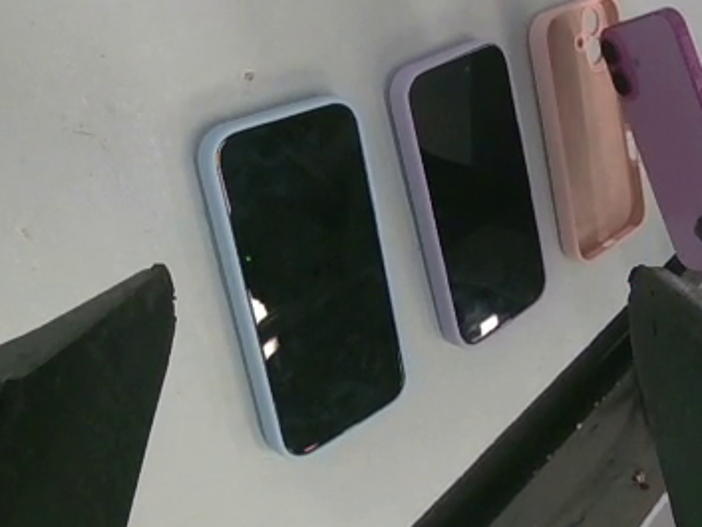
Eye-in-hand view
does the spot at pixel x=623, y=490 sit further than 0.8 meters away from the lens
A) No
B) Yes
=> A)
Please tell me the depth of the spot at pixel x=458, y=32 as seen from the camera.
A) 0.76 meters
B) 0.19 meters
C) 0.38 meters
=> C)
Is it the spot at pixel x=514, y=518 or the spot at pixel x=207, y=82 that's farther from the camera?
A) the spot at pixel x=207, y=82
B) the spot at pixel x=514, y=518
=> B)
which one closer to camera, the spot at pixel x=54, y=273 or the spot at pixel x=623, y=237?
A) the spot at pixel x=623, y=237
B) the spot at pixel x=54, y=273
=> B)
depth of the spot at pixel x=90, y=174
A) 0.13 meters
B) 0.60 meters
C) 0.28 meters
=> C)
